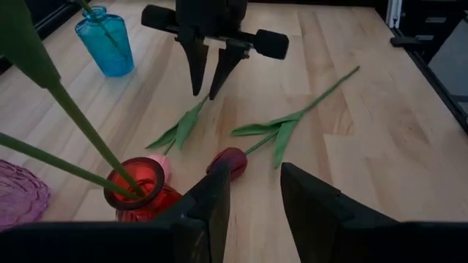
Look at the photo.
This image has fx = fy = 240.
<question>In a y-up frame laid over the photo, is the y component of the offset vector from the broad leaf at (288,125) toward the blue vase negative or positive?</question>
<answer>positive</answer>
<question>If the blue vase were shoved sideways into the broad leaf, which side of the blue vase would take the hit, right or left, as the camera sees it?</question>
<answer>right</answer>
<question>Which way should I push the blue vase to get it farther from the broad leaf: left or right, from the camera's view?</question>
<answer>left</answer>
<question>If the photo were read like a map with north at the top, which of the broad leaf or the blue vase would be further south?</question>
<answer>the broad leaf</answer>
